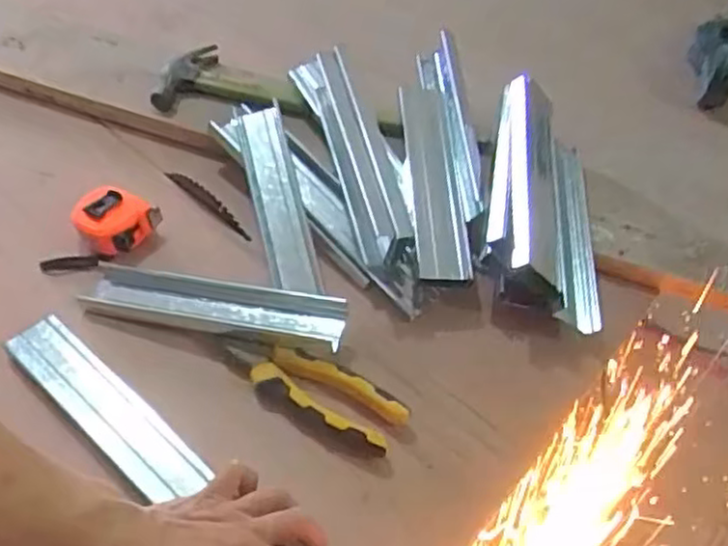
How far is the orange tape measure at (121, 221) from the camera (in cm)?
71.9
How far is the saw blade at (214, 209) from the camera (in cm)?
76.2
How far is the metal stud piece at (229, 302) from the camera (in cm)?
65.6
